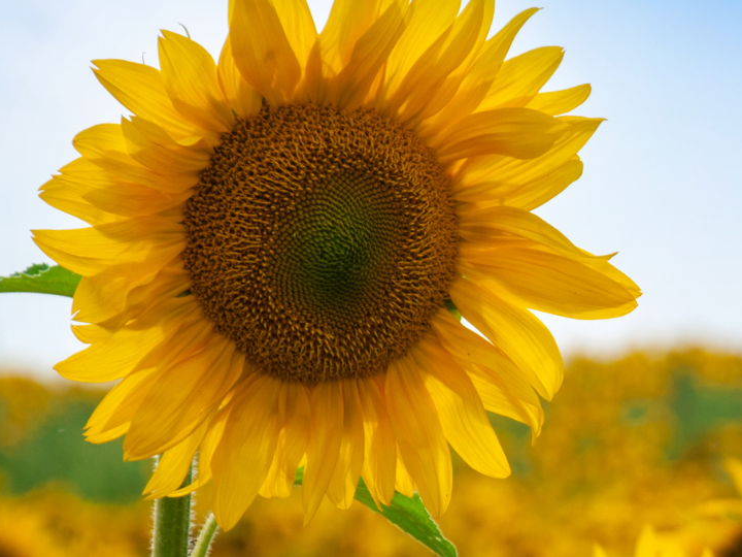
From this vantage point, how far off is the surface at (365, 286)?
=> 539mm
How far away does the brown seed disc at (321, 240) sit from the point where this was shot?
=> 526mm
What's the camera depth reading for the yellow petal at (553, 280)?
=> 520mm
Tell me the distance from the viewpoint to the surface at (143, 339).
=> 505mm
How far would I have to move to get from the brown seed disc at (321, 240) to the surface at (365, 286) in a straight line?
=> 31mm
